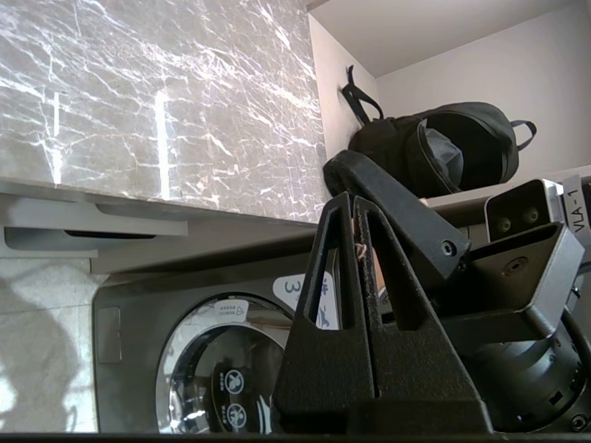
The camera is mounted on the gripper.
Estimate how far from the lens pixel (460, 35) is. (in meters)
The camera is 1.127 m from pixel (460, 35).
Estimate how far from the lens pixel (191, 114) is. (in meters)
The camera is 0.574 m from pixel (191, 114).
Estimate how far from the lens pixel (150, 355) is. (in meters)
The camera is 1.127 m from pixel (150, 355).
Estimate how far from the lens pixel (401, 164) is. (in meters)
The camera is 0.867 m from pixel (401, 164).
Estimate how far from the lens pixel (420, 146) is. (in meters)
The camera is 0.819 m from pixel (420, 146).
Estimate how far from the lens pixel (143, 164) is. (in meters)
The camera is 0.487 m from pixel (143, 164).
